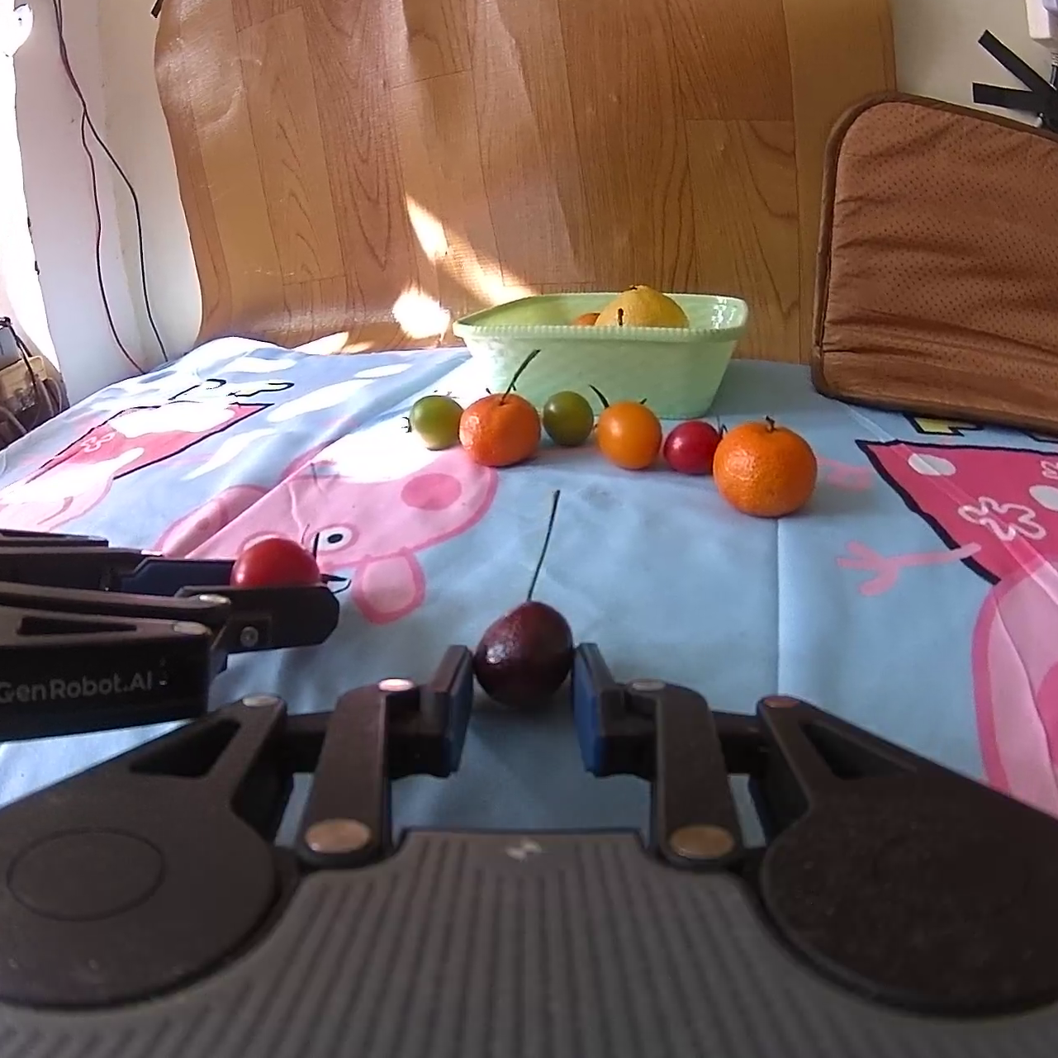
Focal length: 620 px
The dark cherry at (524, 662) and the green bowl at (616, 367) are 9 inches apart.
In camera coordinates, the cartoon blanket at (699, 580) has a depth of 8 inches.
